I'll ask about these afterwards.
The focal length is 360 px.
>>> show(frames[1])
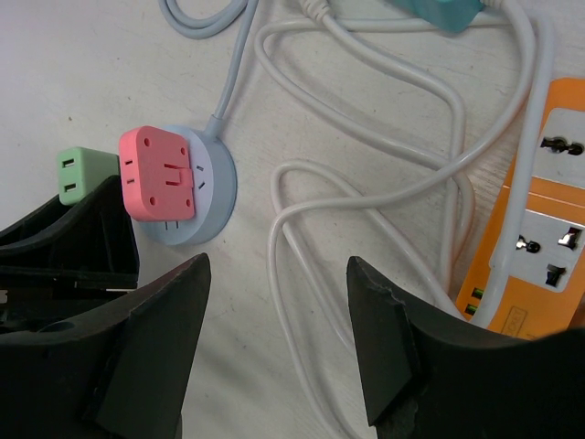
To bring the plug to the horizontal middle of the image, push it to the right.
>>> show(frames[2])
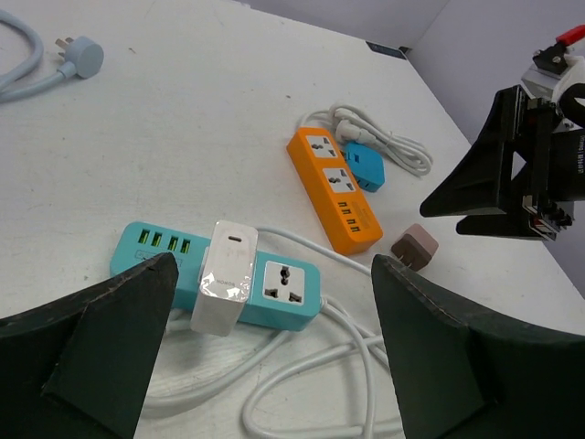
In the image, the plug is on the left.
